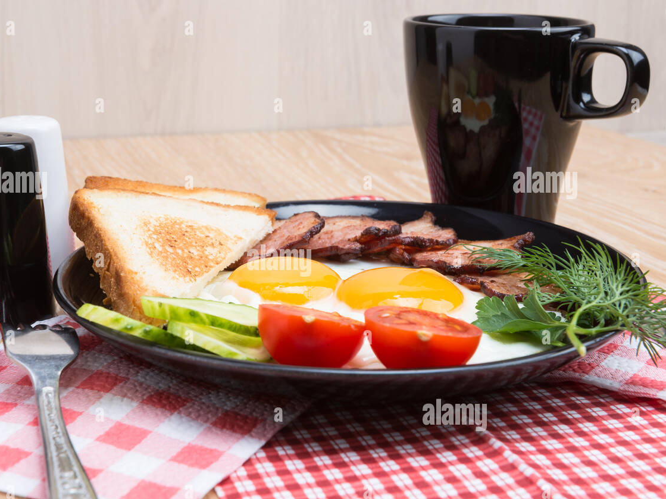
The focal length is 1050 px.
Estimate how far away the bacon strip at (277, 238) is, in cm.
45.8
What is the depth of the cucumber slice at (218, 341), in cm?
34.9
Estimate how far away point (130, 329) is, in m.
0.354
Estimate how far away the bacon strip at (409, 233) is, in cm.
45.1
